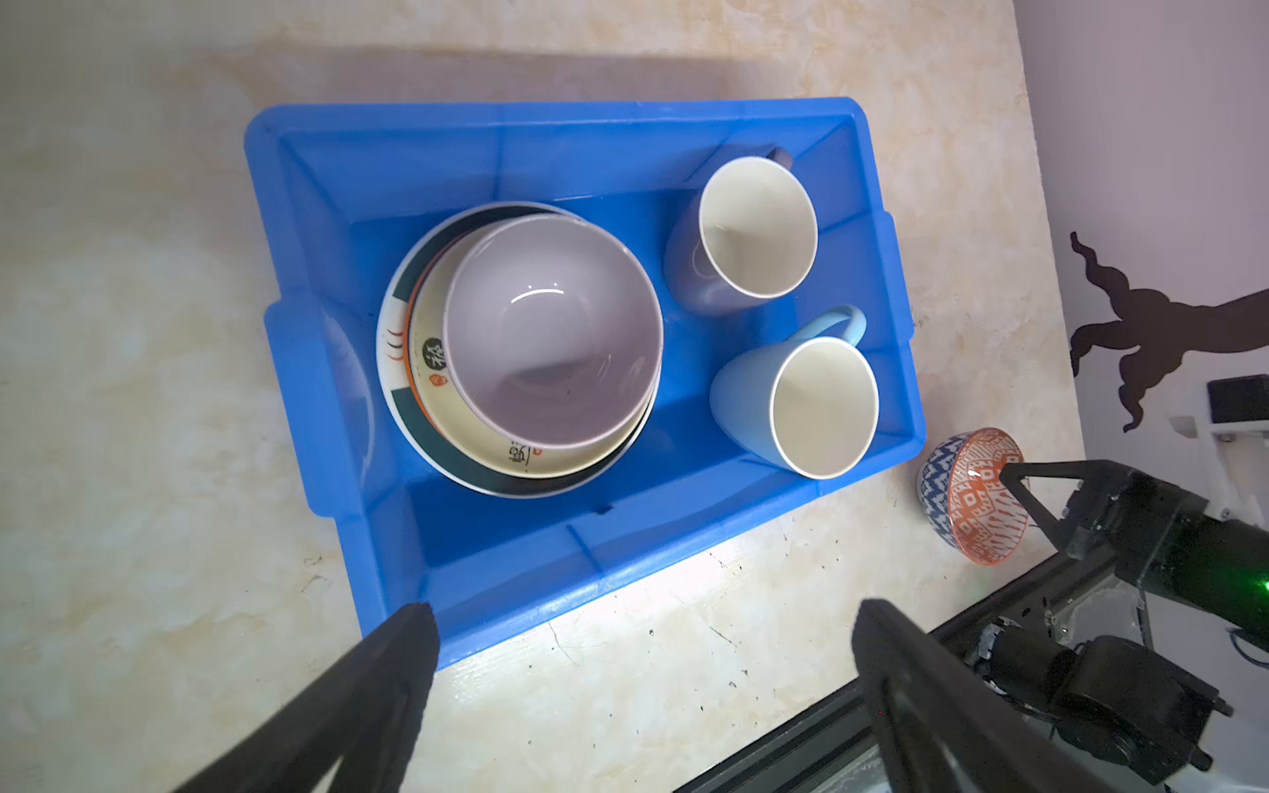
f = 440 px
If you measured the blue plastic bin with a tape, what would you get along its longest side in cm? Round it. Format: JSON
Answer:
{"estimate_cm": 38}
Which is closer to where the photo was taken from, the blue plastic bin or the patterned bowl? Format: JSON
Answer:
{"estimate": "blue plastic bin"}
